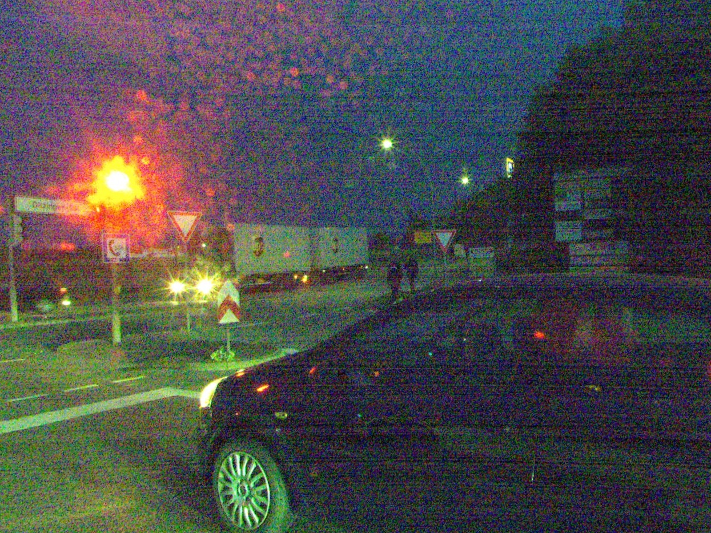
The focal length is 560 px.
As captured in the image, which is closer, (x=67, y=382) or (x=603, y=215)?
(x=67, y=382)

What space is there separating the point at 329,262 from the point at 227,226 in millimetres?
9933

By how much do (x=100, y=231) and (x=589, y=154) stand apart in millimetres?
21861

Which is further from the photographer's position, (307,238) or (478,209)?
(478,209)

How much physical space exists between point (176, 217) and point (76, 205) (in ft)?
24.8

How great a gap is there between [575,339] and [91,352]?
35.7 ft

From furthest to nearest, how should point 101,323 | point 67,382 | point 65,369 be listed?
point 101,323
point 65,369
point 67,382

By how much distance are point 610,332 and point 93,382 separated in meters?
7.71

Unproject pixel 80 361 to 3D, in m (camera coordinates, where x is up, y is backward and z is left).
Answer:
(-1.62, -10.32, 4.84)

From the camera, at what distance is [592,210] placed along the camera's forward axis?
24088 millimetres

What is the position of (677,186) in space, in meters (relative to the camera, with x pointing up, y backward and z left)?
(2.95, -20.73, -12.42)

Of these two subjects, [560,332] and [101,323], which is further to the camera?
[101,323]

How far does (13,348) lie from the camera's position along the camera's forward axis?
487 inches

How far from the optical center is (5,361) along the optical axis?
10418 mm

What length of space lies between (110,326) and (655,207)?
18.8 meters

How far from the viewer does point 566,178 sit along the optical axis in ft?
81.0

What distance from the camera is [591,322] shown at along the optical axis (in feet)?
7.72

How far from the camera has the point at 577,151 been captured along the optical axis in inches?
943

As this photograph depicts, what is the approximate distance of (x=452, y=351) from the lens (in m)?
4.06

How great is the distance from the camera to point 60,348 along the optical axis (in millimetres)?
11906

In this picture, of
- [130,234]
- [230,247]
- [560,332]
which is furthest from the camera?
[230,247]

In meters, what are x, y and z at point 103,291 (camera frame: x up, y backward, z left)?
(-1.38, -33.86, 14.58)

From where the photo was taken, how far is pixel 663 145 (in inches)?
769
